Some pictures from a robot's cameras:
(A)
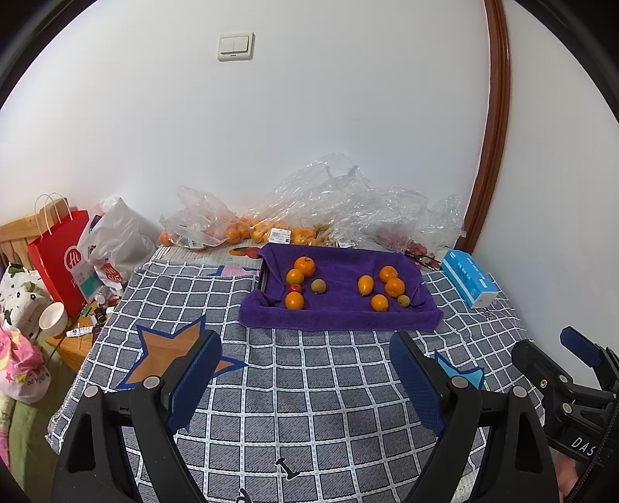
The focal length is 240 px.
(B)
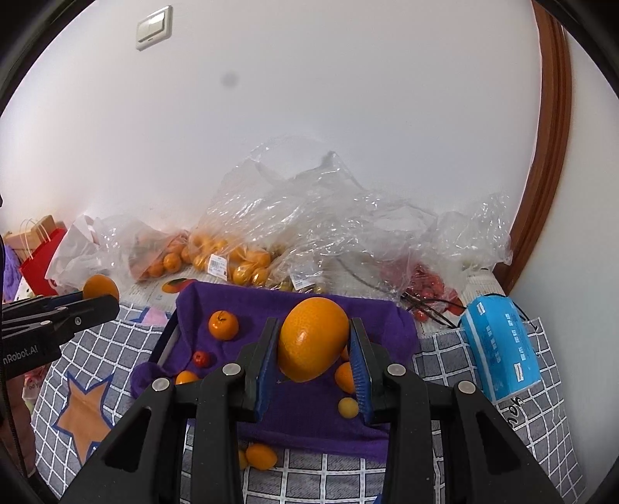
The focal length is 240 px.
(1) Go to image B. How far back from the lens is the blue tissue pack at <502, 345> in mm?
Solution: Its depth is about 227mm.
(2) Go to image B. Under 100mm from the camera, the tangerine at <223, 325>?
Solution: no
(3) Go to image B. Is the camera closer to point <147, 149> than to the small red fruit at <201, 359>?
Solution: no
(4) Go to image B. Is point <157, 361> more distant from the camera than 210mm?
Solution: yes
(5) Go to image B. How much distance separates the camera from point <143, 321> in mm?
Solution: That's 330mm.
